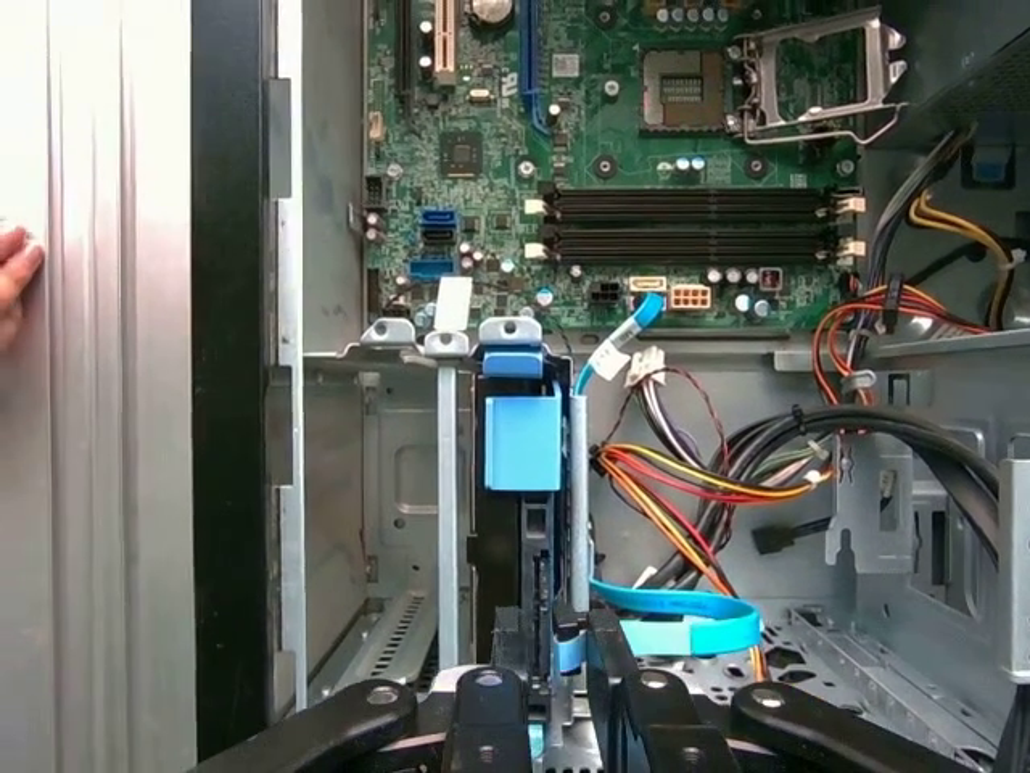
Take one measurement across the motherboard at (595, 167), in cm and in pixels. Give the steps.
Actual span: about 24.2 cm
Edge pixels: (366, 167), (856, 167)
Span in the image = 856 - 366 = 490 px
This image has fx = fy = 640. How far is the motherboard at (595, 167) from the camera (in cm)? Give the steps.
Distance from the camera = focal length * actual span / span in the image = 640 * 24.2 / 490 = 31.6 cm
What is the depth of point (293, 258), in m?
0.168
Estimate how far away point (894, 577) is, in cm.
28.4
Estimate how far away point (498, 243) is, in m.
0.314
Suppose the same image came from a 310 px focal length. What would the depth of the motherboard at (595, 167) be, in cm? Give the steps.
Distance from the camera = focal length * actual span / span in the image = 310 * 24.2 / 490 = 15.3 cm
